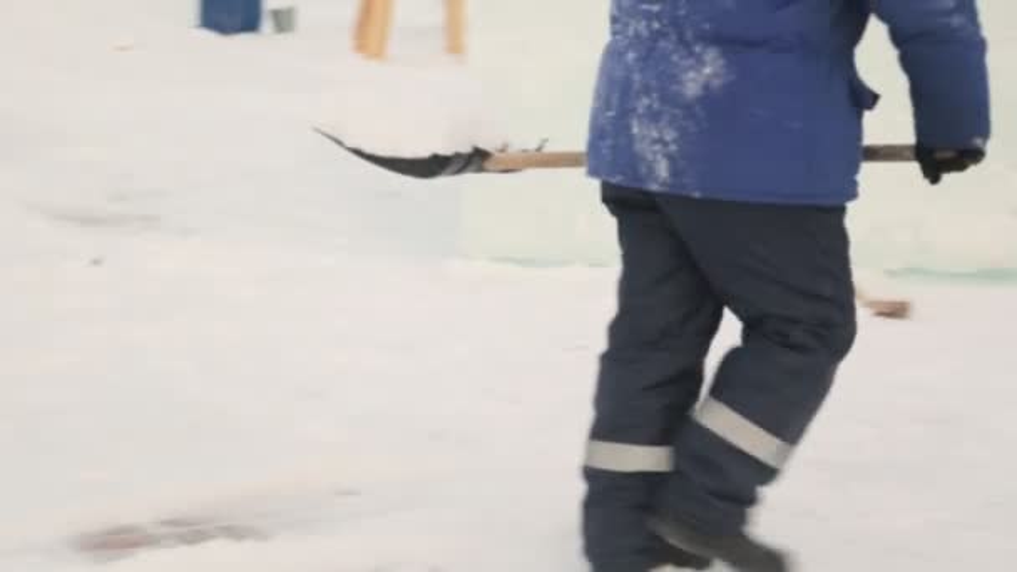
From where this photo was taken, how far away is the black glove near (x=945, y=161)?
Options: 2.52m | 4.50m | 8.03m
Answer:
4.50m
